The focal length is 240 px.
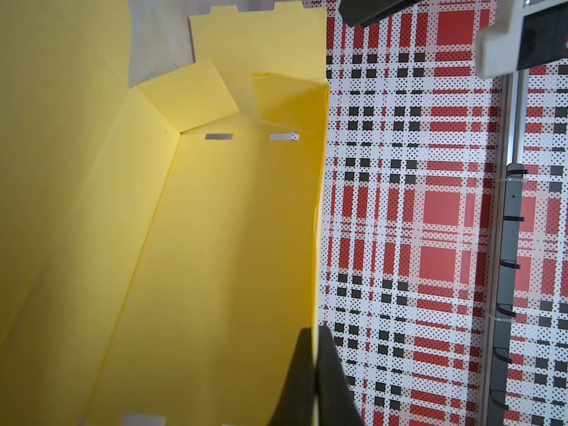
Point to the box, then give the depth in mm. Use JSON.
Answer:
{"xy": [223, 221], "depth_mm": 146}

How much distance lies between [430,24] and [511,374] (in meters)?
0.715

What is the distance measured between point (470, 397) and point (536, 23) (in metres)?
0.638

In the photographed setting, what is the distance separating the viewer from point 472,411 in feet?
1.551

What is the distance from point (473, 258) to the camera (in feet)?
1.537

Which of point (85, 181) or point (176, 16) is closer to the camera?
point (85, 181)

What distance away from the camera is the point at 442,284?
489 millimetres

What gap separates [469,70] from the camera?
46.0cm

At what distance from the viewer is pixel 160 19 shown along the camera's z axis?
0.503 feet

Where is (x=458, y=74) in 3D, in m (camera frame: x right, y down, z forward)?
(0.374, -0.280, 0.468)

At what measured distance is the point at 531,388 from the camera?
439mm

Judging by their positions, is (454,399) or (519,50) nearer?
(519,50)

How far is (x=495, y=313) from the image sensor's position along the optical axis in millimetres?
426

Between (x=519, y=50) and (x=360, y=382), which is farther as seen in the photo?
(x=360, y=382)

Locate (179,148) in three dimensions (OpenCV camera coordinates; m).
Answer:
(-0.069, -0.041, 0.169)

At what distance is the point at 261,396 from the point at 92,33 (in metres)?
0.167

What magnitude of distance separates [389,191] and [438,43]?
0.316 m

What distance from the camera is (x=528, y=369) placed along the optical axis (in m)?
0.439
